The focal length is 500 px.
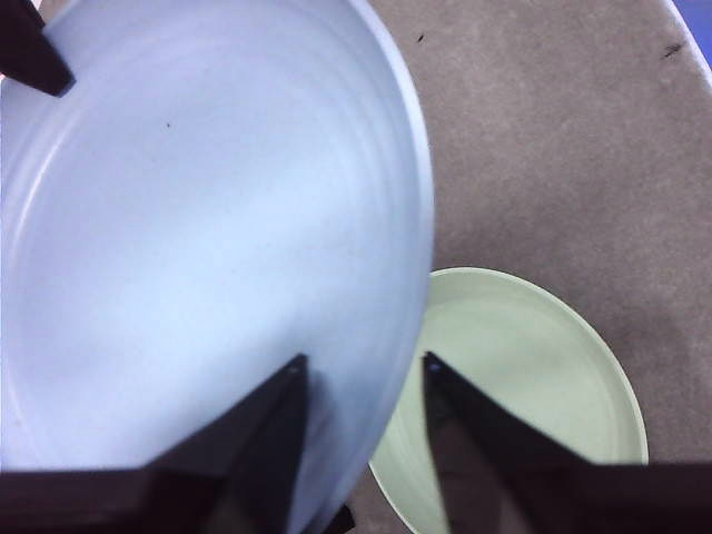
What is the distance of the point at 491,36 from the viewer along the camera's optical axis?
0.32 m

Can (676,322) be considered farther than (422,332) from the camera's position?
No

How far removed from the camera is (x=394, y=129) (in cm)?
11.7

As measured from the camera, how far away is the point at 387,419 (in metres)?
0.10

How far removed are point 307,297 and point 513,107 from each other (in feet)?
0.78

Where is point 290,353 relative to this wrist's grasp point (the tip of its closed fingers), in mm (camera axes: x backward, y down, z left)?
(-2, -4, 20)

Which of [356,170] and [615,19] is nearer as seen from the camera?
[356,170]

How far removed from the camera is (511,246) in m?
0.32

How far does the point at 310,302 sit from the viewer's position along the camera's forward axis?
0.13 m

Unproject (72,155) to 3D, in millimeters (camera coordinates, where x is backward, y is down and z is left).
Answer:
(-173, -38, 99)

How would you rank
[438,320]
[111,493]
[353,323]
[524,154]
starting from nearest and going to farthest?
1. [111,493]
2. [353,323]
3. [524,154]
4. [438,320]

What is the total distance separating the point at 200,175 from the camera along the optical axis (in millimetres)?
155

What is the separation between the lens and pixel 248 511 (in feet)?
0.28

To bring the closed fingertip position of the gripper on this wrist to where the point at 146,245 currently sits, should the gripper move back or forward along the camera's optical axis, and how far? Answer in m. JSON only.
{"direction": "forward", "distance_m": 0.028}

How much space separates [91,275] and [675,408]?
285mm

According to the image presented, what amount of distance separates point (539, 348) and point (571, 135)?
0.422 feet

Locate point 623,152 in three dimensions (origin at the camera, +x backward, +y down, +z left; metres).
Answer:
(-0.277, -0.063, -0.141)

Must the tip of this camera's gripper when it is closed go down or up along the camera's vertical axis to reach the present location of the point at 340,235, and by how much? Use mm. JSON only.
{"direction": "up", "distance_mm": 35}

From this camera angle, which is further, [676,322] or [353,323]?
[676,322]

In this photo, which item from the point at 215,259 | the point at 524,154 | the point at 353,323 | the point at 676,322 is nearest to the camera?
the point at 353,323

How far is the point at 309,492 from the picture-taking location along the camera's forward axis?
11.3 cm

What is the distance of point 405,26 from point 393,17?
0.046ft

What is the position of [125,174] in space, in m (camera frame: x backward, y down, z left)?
(-0.166, -0.031, 0.078)

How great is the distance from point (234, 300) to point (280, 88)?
62mm

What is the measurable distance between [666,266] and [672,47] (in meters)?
0.11

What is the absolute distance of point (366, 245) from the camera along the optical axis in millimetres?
125

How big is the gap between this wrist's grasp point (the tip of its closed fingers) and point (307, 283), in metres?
0.03
